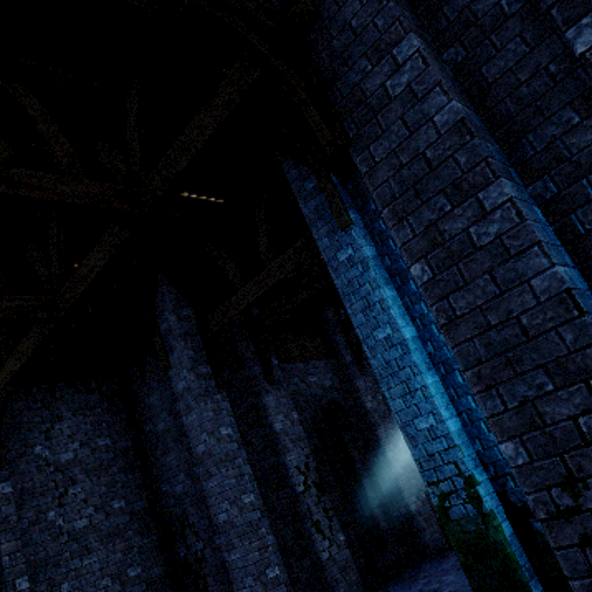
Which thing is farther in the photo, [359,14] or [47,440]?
[47,440]

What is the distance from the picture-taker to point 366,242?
882cm

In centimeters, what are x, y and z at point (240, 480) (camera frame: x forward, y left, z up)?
(1118, 121, -394)

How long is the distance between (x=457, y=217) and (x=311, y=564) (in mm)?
9964

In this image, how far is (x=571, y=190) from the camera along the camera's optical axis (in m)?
4.23

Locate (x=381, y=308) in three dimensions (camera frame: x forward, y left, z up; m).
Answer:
(8.49, -1.32, -0.20)

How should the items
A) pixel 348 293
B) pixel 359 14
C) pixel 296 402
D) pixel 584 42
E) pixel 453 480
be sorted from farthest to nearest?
pixel 296 402, pixel 348 293, pixel 453 480, pixel 359 14, pixel 584 42

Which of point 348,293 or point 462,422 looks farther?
point 348,293

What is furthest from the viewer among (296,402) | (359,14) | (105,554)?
(296,402)

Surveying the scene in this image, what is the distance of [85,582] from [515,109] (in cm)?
1199

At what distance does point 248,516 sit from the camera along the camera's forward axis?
35.7ft

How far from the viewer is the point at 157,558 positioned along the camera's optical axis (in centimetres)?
1244

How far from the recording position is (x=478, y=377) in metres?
4.16

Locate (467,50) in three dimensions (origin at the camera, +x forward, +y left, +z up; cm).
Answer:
(479, -148, 215)

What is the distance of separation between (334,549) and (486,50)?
10.8 meters

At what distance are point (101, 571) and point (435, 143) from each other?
1156 cm

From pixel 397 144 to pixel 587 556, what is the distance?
11.1 feet

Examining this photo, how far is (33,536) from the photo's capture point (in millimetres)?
10848

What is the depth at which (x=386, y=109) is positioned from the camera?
4736 millimetres

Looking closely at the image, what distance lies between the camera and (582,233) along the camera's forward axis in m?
4.17

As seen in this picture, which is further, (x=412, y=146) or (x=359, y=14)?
(x=359, y=14)

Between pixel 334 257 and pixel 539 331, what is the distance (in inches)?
213

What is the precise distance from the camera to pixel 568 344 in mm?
3758
